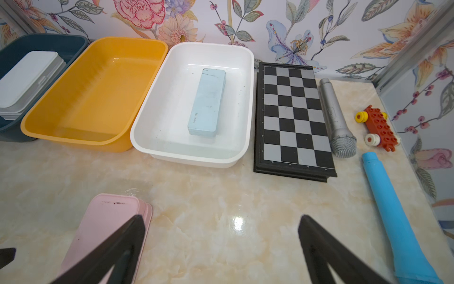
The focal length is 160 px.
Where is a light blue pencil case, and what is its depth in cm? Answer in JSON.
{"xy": [207, 100], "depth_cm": 39.2}
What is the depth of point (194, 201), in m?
0.334
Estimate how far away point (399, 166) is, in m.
0.361
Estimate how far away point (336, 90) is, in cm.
48.2
